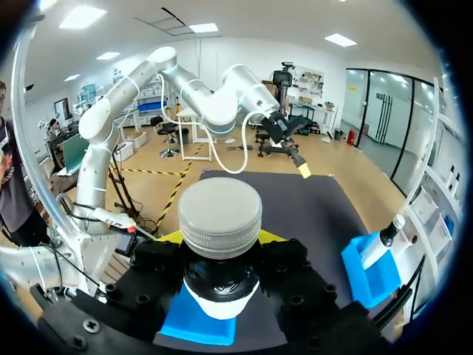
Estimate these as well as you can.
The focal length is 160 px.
What would you say the width of the cap at <220, 214> is in inches? 1.6 inches.
distance from camera to the cap at <220, 214> in inches? 2.9 inches.
